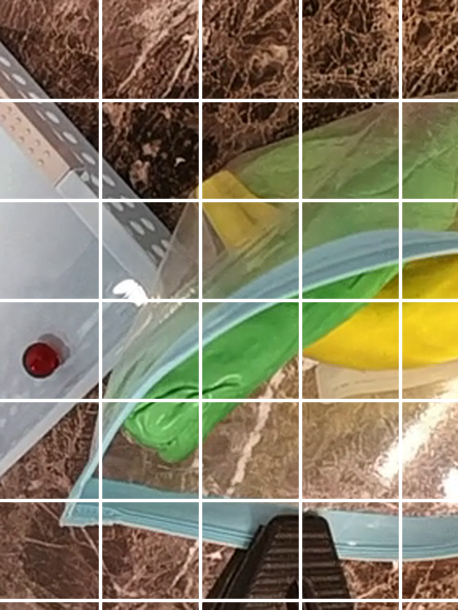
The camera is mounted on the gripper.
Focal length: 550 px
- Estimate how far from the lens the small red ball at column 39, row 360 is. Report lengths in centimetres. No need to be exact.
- roughly 30 centimeters
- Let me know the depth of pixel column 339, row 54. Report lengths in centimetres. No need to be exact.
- roughly 24 centimeters
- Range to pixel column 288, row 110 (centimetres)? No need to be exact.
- roughly 25 centimeters
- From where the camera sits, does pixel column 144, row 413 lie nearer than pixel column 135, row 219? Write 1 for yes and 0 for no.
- 1
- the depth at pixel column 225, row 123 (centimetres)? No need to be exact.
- roughly 26 centimeters
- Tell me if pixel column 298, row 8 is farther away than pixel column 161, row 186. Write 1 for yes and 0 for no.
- 0
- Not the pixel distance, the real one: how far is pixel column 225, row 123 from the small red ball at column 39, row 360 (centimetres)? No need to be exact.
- roughly 17 centimeters
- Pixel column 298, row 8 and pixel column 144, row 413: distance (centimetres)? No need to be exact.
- roughly 21 centimeters
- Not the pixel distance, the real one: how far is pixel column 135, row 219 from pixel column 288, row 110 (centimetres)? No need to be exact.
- roughly 9 centimeters
